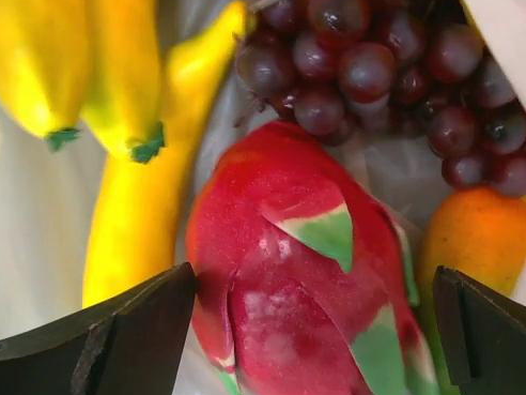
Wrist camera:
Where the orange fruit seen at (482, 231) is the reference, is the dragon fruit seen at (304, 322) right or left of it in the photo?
left
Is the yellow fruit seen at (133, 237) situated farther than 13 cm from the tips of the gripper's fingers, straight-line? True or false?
false
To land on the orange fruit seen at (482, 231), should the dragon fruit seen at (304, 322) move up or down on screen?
up
